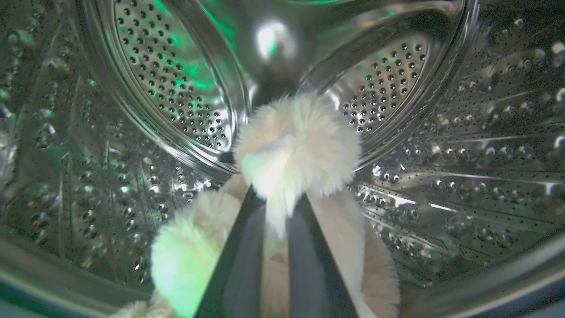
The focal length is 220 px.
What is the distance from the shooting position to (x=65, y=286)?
128 millimetres

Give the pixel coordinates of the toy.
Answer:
(295,145)
